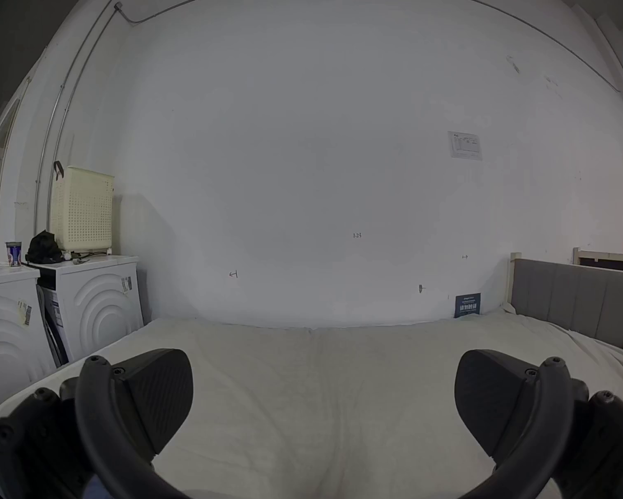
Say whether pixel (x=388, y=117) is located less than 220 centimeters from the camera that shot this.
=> yep
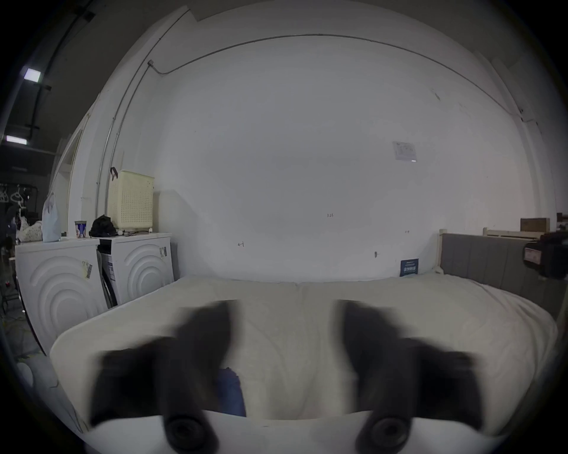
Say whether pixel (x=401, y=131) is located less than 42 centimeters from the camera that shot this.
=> nope
